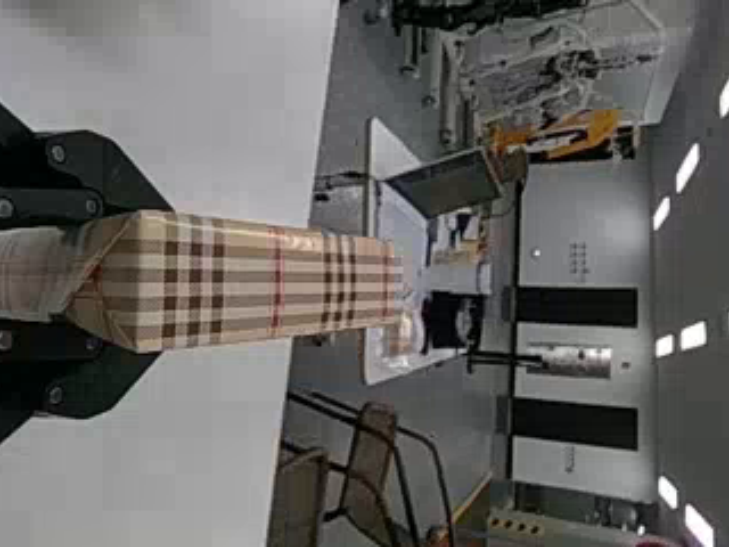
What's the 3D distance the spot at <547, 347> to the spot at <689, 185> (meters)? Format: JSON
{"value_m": 3.92}
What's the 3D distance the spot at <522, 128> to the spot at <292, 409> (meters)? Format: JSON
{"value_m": 5.19}
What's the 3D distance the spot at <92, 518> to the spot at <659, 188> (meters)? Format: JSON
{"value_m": 9.74}
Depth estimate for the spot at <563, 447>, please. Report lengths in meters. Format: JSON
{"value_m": 8.90}
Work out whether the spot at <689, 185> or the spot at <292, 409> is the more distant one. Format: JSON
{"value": "spot at <689, 185>"}
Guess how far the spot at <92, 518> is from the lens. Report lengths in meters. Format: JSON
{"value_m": 0.33}
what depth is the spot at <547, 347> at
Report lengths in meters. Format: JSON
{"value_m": 9.40}
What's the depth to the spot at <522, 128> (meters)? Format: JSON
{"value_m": 6.19}
